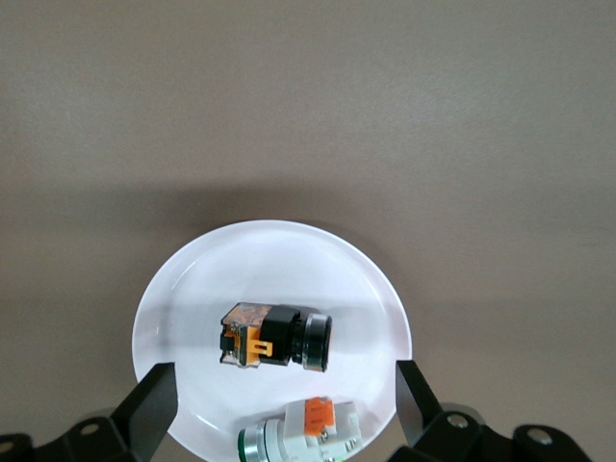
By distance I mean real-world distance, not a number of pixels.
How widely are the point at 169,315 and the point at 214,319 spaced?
30 millimetres

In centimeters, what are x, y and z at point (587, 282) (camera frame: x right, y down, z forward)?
(18.9, 3.4, 25.1)

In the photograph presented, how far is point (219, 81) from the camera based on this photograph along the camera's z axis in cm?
23.1

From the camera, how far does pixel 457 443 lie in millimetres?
95

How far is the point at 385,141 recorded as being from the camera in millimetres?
236

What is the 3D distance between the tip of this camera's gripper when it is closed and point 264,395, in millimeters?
121

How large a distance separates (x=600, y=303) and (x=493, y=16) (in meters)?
0.202

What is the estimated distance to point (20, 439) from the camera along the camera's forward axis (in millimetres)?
100

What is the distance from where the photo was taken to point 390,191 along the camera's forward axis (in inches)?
9.52

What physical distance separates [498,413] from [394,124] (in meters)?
0.221

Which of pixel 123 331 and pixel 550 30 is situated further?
pixel 123 331

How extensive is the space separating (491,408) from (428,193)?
0.166 m

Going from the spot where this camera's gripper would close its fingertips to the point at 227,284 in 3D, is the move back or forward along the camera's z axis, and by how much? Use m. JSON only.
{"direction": "forward", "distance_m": 0.088}

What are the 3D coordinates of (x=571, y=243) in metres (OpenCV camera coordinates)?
(0.174, 0.007, 0.246)

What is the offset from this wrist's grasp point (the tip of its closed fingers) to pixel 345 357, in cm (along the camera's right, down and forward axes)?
(3.5, 2.8, 9.7)

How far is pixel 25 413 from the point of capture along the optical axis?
278 millimetres

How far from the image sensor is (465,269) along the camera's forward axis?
251mm

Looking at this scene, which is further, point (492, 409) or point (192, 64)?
point (492, 409)

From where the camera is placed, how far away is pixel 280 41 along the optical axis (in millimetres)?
226

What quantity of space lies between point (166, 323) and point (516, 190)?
0.250 meters

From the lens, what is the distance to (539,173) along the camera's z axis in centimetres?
23.8

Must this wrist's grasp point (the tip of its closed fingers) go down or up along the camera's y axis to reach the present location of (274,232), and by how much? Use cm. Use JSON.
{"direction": "up", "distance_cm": 6.0}

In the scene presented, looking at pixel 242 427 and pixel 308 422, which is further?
pixel 242 427

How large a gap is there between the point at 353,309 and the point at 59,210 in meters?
0.209

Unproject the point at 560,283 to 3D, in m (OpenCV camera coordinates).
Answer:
(0.171, 0.035, 0.251)
